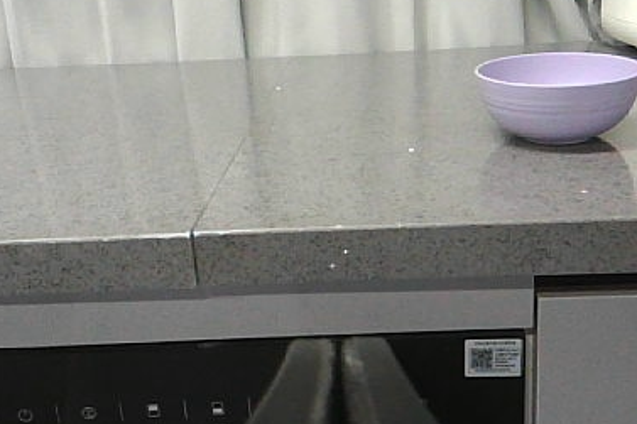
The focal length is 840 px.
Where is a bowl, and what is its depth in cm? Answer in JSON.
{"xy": [553, 98], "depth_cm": 64.2}
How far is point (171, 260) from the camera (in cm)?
56.2
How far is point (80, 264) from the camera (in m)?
0.56
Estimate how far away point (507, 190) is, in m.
0.60
